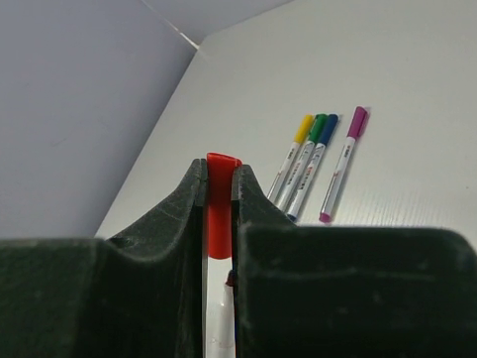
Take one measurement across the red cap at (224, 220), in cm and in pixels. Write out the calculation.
True size ≈ 4.2 cm
Edge pixels: (224, 155), (224, 258)
Apparent size = 258 − 155 = 103 px
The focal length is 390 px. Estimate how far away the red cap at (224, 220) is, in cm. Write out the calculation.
Distance from the camera = focal length × true size ÷ apparent size = 390 × 4.2 ÷ 103 = 15.9 cm
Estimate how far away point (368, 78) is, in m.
0.480
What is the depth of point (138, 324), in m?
0.051
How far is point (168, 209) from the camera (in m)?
0.097
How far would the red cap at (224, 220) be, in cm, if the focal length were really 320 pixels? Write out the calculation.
Distance from the camera = focal length × true size ÷ apparent size = 320 × 4.2 ÷ 103 = 13.0 cm
